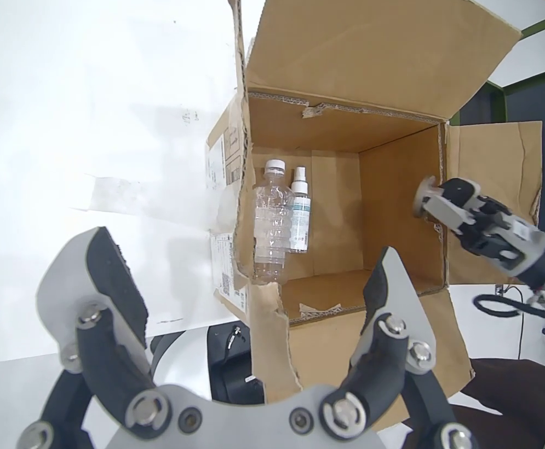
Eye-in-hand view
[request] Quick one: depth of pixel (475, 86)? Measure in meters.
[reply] 0.330 meters
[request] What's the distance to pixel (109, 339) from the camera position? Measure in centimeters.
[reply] 6.8 centimeters
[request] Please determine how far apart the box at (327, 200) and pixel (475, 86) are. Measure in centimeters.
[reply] 24.7 centimeters
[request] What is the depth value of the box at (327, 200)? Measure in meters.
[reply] 0.481 meters
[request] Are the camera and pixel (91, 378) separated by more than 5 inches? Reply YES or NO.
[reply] NO
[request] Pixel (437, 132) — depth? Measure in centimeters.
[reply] 38.8 centimeters
